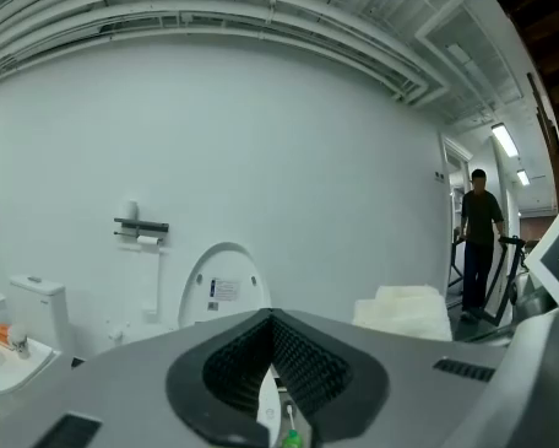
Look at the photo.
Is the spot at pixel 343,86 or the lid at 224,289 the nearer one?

the lid at 224,289

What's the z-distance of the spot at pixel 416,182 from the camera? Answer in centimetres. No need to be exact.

152 cm

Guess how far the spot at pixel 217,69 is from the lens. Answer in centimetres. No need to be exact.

106 cm

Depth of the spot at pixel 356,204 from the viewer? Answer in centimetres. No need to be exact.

128 cm

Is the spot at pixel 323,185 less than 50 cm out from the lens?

nope

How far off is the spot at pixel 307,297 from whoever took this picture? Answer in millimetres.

1126 mm

